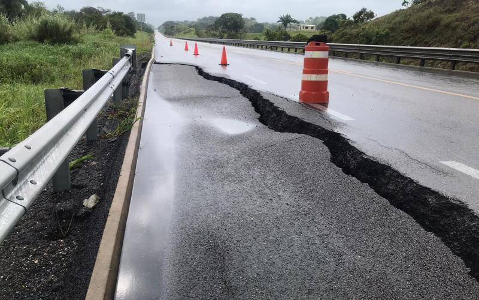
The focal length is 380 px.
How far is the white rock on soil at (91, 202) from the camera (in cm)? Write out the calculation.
Edge pixels: (83, 206), (98, 196)
Actual size ≈ 14.8 cm
Size in pixels = √((98 - 83)² + (206 - 196)²) = 18 px
Depth = focal length · actual size / size in pixels = 380 · 14.8 / 18 = 312.4 cm
